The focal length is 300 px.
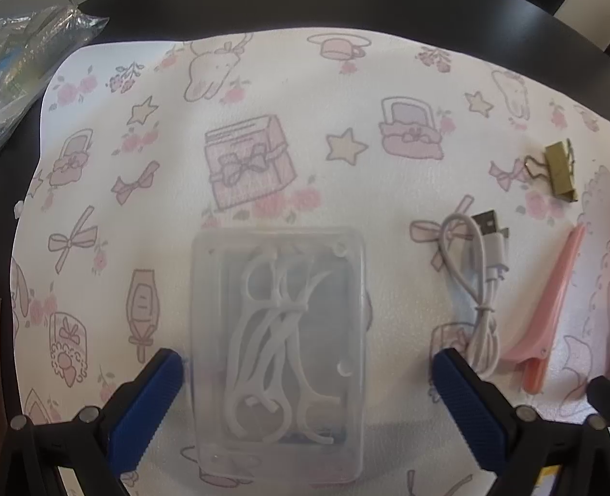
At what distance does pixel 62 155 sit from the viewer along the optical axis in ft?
0.415

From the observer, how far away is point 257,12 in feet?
0.489

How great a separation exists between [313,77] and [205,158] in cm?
6.9

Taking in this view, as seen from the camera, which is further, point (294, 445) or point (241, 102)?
point (241, 102)

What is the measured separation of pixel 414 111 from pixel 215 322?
0.449ft

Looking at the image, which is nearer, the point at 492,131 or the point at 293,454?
the point at 293,454

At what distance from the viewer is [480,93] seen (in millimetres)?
138

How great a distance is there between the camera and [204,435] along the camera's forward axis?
10.1 centimetres

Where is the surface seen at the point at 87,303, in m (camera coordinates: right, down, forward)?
(-0.104, 0.025, 0.111)

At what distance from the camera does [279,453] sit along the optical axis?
0.327 ft

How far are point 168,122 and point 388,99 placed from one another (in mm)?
112

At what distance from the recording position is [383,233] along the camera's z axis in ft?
0.392

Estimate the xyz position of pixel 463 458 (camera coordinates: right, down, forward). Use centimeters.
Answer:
(7.4, 9.7, 9.7)

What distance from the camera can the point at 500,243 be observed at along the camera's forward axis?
0.377 feet

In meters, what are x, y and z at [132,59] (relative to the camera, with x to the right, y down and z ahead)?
(-0.111, -0.125, 0.140)

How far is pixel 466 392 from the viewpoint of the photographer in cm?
7.7

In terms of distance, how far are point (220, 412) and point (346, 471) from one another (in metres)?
0.059

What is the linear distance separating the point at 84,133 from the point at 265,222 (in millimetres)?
129

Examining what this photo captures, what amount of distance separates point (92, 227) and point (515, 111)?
0.818 feet

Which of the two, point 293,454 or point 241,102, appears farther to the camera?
point 241,102

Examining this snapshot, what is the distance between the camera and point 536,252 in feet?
0.390
